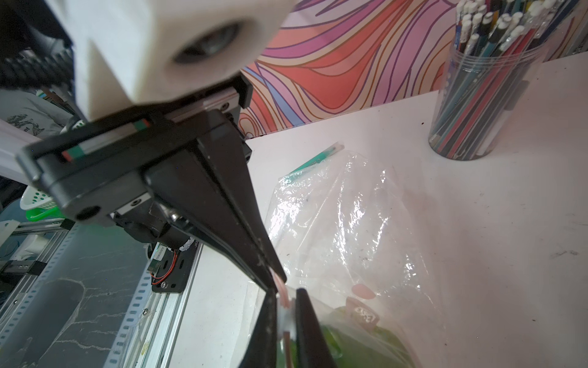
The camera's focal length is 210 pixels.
### Does the pen cup seen at (484, 85) lie left or right of the jaws?
Right.

